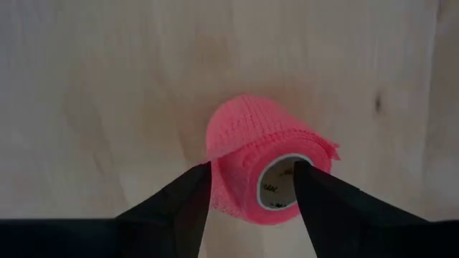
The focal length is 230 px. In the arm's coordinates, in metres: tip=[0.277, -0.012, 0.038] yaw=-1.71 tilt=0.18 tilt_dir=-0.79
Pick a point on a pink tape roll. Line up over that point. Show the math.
Pink tape roll: pixel (259, 140)
Spot straight below the gripper: (252, 171)
Offset right in the image: about 0.002 m
Offset up in the image: about 0.015 m
Image right, in the arm's axes = (cos(yaw), sin(yaw)) = (cos(-1.71), sin(-1.71)) = (-0.139, -0.990)
Image up, in the arm's axes = (-sin(yaw), cos(yaw)) = (0.990, -0.139)
Move = offset right * image right + offset up * image up = 0.002 * (-0.139, -0.990) + 0.015 * (0.990, -0.139) = (0.015, -0.004) m
New position = tip + move = (0.277, -0.012) + (0.015, -0.004) = (0.292, -0.016) m
Length of the move = sqrt(0.015^2 + (-0.004)^2) = 0.016 m
Lined up already (within 0.02 m)? 0.016 < 0.02, so yes
